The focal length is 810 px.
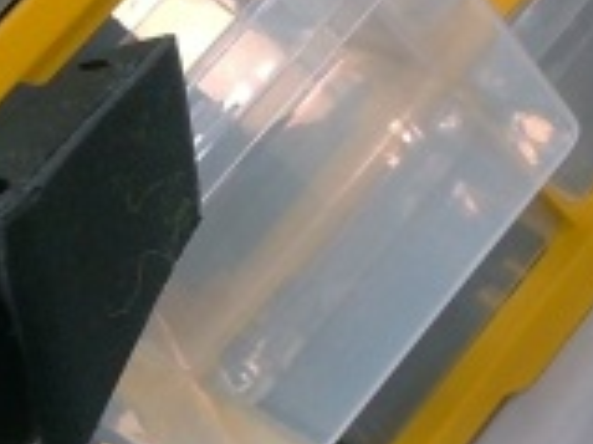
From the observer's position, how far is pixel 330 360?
0.609ft

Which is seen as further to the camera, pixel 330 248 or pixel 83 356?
pixel 330 248

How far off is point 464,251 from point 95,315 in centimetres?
11.1

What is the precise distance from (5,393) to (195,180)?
0.121 feet

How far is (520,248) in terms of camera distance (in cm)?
29.4

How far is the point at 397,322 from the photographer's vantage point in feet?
0.600

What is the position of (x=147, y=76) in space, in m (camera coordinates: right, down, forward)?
(-0.016, -0.017, 0.095)

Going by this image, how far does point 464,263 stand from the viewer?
0.182m

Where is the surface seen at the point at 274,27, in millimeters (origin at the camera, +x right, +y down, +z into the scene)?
(-3, -33, 137)

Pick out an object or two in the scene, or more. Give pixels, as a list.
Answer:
- pulled-out clear drawer (356, 173)

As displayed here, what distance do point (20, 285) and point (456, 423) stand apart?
0.236m

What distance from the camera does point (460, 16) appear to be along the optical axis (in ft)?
0.521

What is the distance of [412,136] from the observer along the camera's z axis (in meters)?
0.181

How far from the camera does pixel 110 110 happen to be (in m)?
0.089

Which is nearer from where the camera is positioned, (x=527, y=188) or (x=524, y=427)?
(x=527, y=188)

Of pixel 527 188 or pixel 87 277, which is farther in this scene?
pixel 527 188

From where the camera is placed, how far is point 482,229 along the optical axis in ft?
0.596

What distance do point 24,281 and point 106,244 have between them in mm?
12
